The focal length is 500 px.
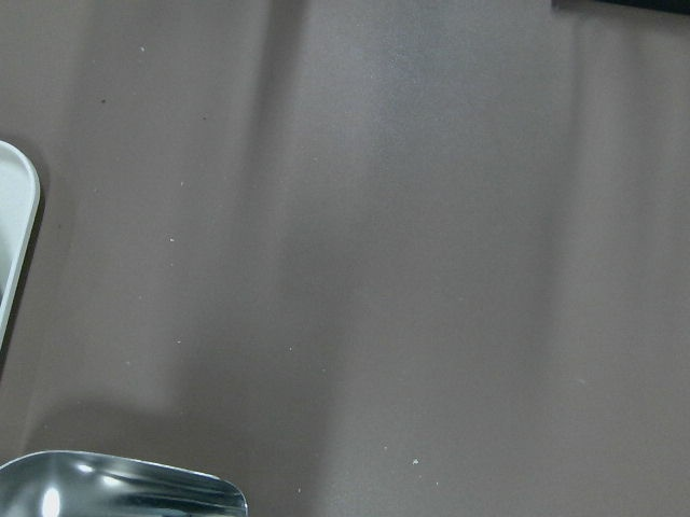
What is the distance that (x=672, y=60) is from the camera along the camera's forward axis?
31.7 cm

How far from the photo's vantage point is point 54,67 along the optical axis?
33.4cm

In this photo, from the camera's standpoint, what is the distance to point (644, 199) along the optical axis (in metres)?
0.308

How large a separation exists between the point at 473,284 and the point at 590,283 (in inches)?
2.77

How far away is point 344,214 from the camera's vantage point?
0.315m

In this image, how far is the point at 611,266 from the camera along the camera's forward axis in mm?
304

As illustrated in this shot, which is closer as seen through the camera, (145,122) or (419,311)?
(419,311)

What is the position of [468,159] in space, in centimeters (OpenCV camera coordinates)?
(7.7, -6.1, 31.5)

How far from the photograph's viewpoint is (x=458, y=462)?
29.6 centimetres

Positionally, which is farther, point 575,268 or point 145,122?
point 145,122

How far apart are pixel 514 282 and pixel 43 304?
0.972ft

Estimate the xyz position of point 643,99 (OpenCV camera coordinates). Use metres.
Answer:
(0.188, -0.100, 0.315)

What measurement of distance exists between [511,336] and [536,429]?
0.184 feet

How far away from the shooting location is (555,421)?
0.972ft

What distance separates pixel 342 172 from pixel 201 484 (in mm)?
203

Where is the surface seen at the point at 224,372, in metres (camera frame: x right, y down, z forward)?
(-0.075, 0.071, 0.307)

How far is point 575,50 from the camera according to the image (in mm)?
320

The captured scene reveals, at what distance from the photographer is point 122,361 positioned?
1.019ft

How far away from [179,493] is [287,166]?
0.205 metres

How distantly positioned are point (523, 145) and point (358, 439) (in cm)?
20.9
